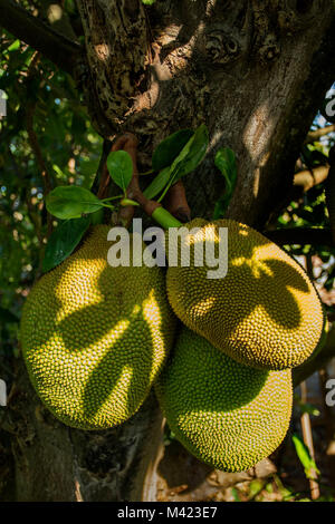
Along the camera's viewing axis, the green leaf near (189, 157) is 128.6 cm out.
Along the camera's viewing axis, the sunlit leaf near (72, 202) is 124.4 cm out.
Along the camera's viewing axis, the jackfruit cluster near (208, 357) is 125.8 cm out.
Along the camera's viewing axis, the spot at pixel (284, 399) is 130.0 cm out.
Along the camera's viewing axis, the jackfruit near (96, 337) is 120.0 cm out.
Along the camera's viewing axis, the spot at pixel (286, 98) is 142.8 cm out.
